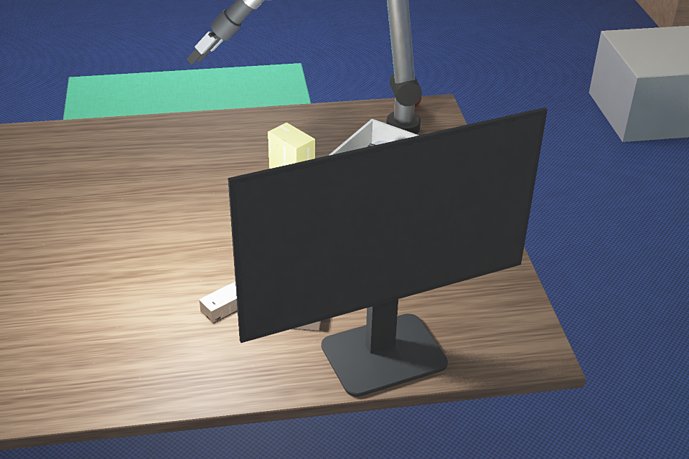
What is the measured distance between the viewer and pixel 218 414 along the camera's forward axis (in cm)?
182.4

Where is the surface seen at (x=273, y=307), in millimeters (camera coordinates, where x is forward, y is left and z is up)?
(1744, 127, -140)

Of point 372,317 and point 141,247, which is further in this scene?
point 141,247

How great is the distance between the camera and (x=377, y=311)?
6.155 feet

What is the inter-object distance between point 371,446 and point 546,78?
2.291m

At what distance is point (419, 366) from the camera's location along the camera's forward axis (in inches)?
75.47

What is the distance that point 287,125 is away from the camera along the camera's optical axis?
91.16 inches

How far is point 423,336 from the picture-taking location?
198.1 cm

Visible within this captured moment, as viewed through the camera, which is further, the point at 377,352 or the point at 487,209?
the point at 377,352

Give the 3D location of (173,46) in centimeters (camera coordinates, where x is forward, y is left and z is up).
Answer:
(464.0, 81.8, 87.6)

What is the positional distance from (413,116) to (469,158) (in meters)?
0.879

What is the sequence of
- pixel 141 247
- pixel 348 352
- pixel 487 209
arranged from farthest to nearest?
1. pixel 141 247
2. pixel 348 352
3. pixel 487 209

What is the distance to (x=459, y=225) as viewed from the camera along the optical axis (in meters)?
1.810

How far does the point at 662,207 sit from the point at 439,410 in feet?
4.516

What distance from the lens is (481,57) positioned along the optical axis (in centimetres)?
460.0

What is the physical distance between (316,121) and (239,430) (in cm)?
92.6

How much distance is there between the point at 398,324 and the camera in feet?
6.588

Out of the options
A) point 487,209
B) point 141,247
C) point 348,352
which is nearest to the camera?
point 487,209

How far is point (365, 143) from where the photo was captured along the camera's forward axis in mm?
2512

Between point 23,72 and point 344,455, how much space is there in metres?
2.594

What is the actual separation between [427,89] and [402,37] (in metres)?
1.974

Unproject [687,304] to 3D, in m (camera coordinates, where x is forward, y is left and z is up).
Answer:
(3.274, -1.158, -0.253)
